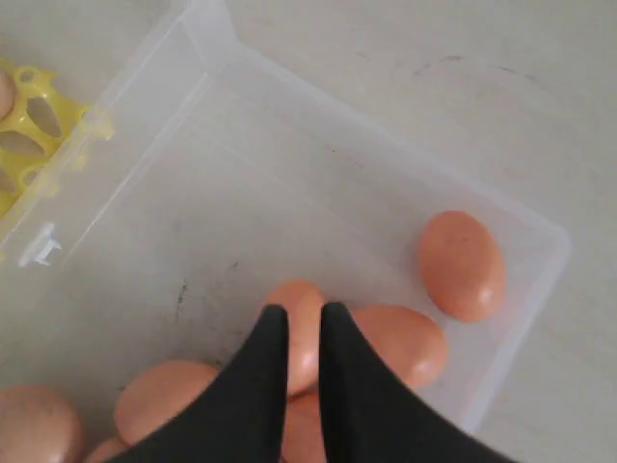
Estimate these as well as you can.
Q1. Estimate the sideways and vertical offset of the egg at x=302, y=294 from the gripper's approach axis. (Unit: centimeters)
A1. 0.1 to the left; 5.7 down

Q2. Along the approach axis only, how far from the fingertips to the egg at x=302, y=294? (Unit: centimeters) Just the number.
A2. 11.9

